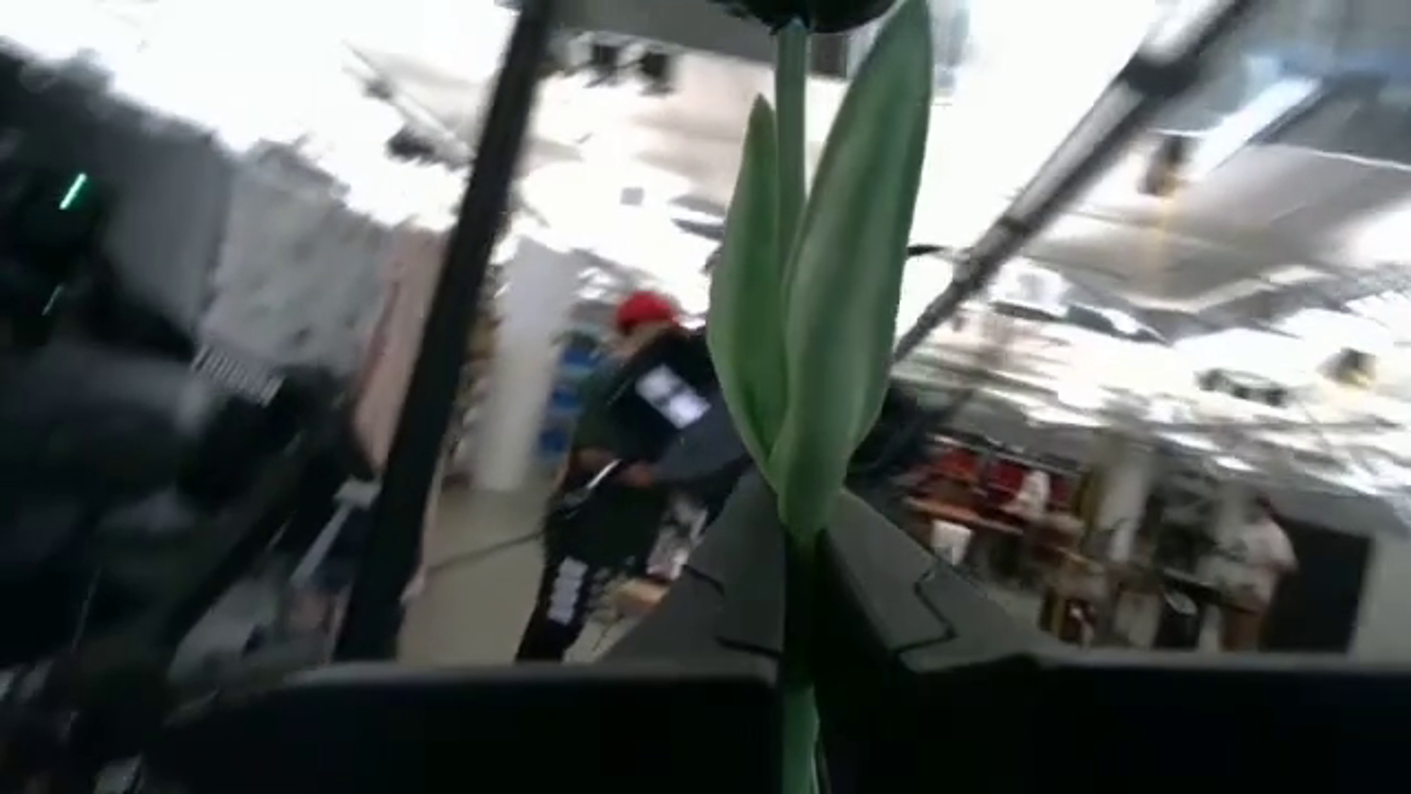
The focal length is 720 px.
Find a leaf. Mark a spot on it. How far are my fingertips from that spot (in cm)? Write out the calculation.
Where the fingertips would meet: at (772, 513), depth: about 10.9 cm
Leaf: at (849, 250), depth: about 9.8 cm
Ahead = object depth - fingertip depth = 9.8 - 10.9 = -1.1 cm
Right of the fingertips: about 1.0 cm
Down from the fingertips: about -3.8 cm
Total distance = sqrt(ahead^2 + right^2 + down^2) = sqrt((-1.1)^2 + 1.0^2 + (-3.8)^2) = 4.1 cm
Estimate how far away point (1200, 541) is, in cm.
470.0
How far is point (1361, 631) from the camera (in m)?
4.25
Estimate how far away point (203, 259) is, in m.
2.35
